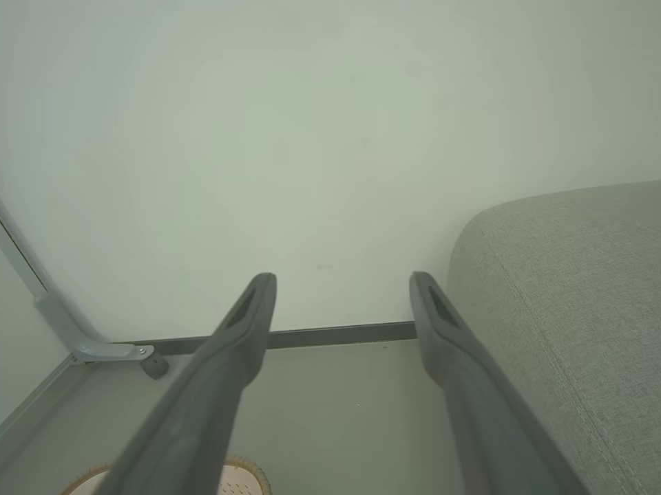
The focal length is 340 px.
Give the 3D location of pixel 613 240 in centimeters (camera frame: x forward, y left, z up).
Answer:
(30.6, -27.9, 0.8)

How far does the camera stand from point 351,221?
1.953ft

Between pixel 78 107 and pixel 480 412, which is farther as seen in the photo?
pixel 78 107

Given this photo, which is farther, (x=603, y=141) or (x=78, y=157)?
(x=78, y=157)

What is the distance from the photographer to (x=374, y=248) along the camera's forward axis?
61.5cm

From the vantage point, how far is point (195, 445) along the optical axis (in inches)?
2.36

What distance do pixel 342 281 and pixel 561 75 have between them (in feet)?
1.556

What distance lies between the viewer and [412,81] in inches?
18.97

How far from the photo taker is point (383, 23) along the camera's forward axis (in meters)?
0.456

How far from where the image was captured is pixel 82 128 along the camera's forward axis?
0.587 meters

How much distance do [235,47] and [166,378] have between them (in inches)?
26.24

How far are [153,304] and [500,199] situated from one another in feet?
2.403

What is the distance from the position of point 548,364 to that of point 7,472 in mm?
929

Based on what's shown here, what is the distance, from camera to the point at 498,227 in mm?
417

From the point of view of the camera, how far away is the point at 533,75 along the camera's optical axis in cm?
45.1

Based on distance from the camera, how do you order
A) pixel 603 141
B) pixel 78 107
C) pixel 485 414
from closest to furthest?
pixel 485 414, pixel 603 141, pixel 78 107

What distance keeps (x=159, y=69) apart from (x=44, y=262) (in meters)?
0.511

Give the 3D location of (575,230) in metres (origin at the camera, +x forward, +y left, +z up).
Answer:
(0.341, -0.265, 0.019)

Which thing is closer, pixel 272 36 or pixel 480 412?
pixel 480 412

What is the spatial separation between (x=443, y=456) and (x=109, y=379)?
0.758m

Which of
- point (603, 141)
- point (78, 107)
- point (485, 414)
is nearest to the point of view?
point (485, 414)

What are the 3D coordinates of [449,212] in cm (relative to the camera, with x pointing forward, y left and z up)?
(56.2, -20.3, 5.9)

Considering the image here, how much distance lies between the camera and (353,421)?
1.849 feet
